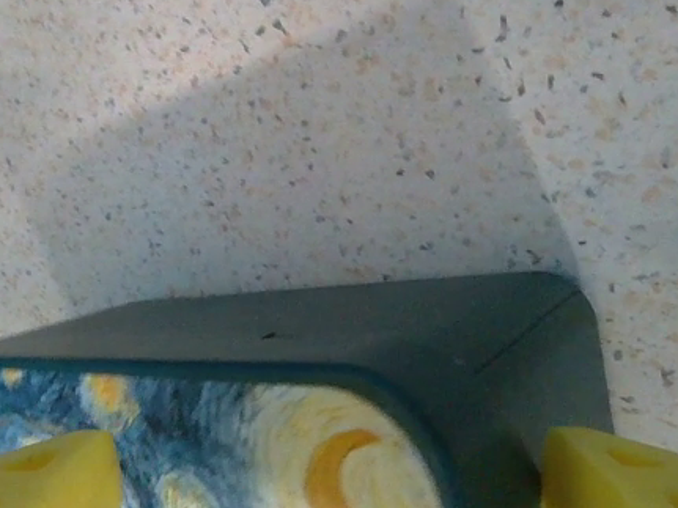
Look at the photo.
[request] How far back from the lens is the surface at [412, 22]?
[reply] 15.0 cm
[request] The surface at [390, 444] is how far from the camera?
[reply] 7.5 cm
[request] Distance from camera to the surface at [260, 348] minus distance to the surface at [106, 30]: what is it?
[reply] -12.6 cm
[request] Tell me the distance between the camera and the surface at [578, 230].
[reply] 13.5 cm
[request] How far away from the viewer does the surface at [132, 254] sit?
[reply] 23.0 cm
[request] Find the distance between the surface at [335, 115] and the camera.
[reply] 16.7 cm
